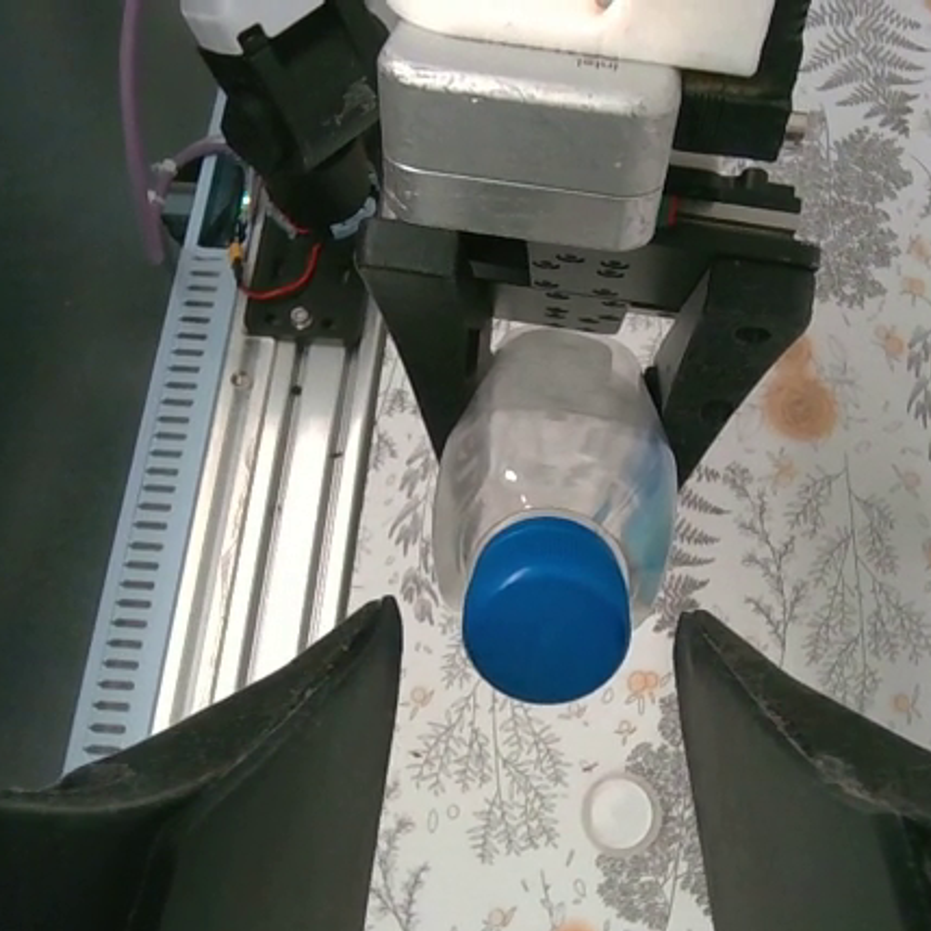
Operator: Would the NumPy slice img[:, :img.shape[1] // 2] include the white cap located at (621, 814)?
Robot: No.
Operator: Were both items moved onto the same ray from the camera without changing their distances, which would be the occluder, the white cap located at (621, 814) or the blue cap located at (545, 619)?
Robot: The blue cap.
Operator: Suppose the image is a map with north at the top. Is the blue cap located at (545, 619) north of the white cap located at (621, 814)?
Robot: Yes.
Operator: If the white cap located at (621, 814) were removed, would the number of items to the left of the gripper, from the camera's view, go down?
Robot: No.
